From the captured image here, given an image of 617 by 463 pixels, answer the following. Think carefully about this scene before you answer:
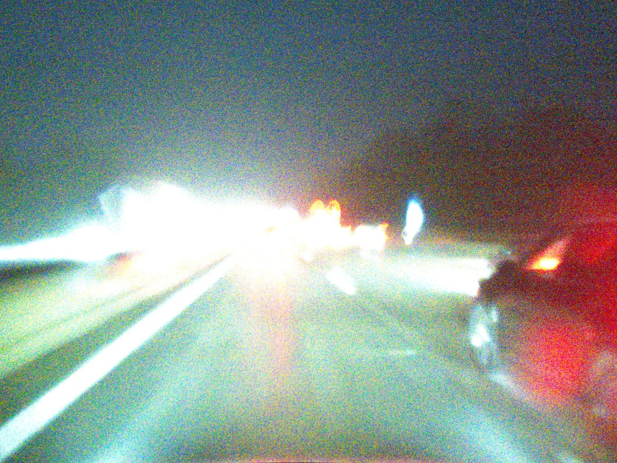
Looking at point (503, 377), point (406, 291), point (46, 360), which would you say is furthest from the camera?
point (406, 291)

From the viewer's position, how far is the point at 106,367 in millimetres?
6874

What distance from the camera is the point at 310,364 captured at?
718cm

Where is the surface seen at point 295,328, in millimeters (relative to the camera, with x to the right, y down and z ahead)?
(-195, 1445, 9700)

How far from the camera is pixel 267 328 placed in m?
9.79

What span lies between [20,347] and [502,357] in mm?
5615

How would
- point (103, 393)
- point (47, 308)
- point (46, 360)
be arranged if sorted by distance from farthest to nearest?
1. point (47, 308)
2. point (46, 360)
3. point (103, 393)

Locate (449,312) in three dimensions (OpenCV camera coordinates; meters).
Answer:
(2.73, 1.49, 12.10)

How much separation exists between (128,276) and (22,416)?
724 cm

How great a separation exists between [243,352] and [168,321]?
3.01 metres

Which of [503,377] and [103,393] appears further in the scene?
[503,377]

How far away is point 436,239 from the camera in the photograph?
6585 centimetres

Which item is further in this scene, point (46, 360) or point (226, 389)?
point (46, 360)

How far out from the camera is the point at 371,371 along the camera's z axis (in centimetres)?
690

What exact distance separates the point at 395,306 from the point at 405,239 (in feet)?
177

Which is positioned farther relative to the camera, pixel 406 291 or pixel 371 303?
pixel 406 291

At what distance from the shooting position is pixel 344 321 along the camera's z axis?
34.2 ft

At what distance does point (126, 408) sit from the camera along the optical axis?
5502mm

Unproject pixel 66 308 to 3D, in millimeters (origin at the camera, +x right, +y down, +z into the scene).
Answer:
(-3334, 1012, 8508)

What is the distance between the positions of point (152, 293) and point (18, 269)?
292 centimetres

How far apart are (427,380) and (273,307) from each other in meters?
6.27

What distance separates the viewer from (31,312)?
7216mm

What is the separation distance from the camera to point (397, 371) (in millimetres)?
6941
